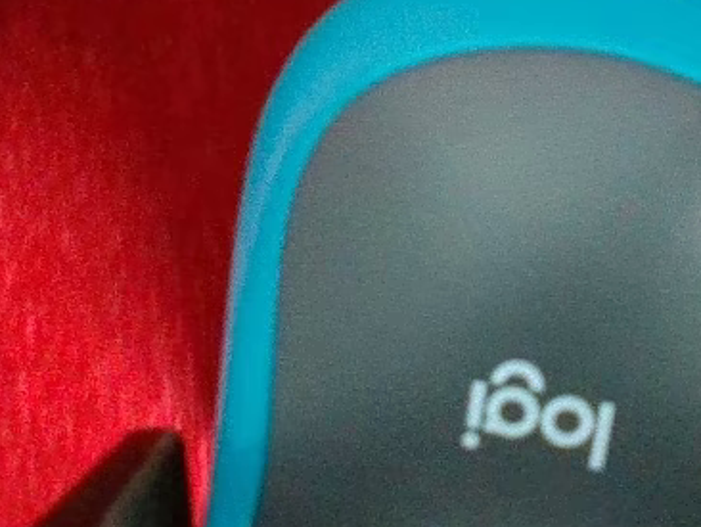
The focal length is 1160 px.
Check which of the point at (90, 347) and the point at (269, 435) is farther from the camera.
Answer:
the point at (90, 347)
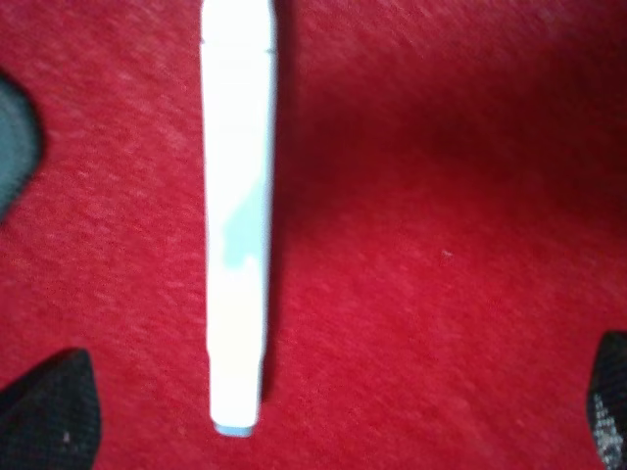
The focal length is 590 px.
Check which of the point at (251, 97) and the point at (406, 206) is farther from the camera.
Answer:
the point at (406, 206)
